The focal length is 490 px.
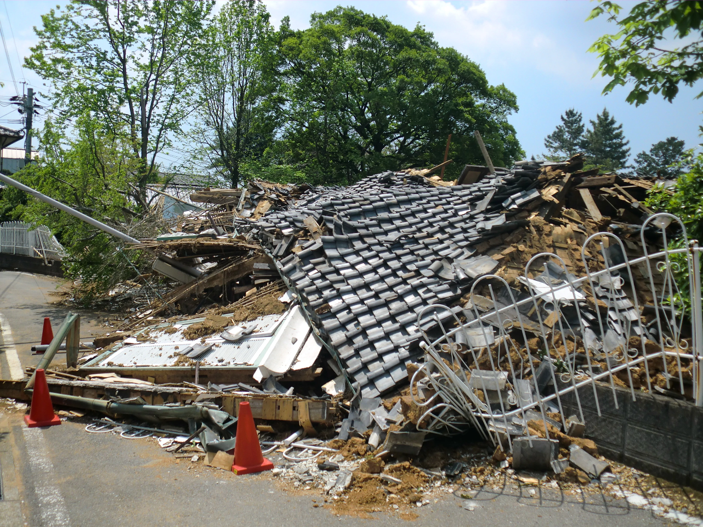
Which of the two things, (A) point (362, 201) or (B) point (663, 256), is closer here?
(B) point (663, 256)

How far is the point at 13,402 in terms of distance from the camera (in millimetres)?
7586

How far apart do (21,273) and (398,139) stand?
2154 cm

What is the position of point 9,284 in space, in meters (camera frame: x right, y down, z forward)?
(-13.88, 0.85, 19.80)

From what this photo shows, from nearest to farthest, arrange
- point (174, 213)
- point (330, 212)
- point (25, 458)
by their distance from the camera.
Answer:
point (25, 458) → point (330, 212) → point (174, 213)

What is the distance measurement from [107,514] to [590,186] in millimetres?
7963

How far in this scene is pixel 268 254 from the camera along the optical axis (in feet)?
32.4

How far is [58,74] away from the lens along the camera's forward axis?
19.2 metres

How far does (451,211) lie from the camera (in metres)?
8.88

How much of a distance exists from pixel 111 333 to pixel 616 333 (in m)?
11.2

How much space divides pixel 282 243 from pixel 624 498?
22.9 feet

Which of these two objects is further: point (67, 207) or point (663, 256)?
point (67, 207)

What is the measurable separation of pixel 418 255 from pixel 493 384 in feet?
10.8

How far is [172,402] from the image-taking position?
21.8 ft

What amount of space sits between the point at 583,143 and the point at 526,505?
70263 millimetres

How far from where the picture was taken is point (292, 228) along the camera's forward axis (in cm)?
984

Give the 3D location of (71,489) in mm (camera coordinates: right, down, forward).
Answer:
(-2717, 2194, 4723)

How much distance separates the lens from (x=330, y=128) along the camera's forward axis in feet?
94.9

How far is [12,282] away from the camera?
801 inches

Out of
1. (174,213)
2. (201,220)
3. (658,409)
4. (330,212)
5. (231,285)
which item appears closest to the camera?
(658,409)

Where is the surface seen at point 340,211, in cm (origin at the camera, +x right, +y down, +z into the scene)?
(-21, -101, 954)

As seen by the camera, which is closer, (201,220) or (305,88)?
(201,220)

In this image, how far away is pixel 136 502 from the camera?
4.47m
